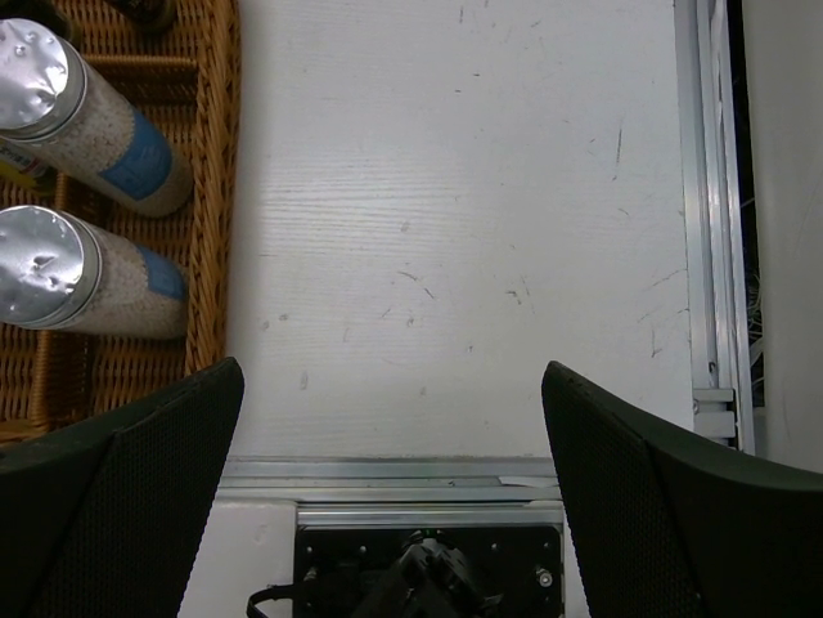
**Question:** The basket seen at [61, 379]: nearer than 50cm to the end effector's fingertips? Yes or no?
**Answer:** yes

